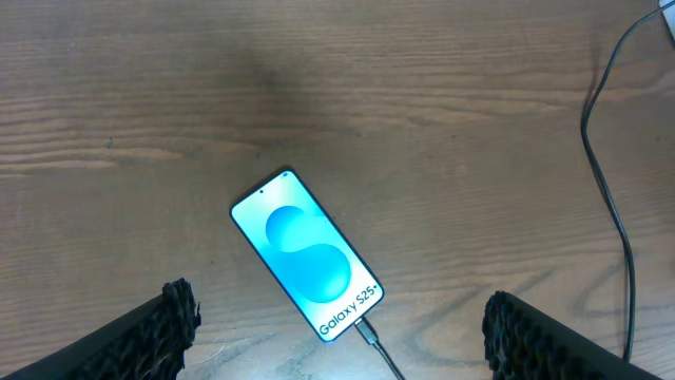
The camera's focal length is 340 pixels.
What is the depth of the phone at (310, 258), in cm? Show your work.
True size ~ 15.7 cm
Edges: (256, 187), (357, 319)
Size in pixels = sqrt((357 - 256)**2 + (319 - 187)**2) = 166 px
Depth = focal length * true size / size in pixels = 340 * 15.7 / 166 = 32.2 cm
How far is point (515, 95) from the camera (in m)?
0.409
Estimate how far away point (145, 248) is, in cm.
31.3
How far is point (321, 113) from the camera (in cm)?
36.8
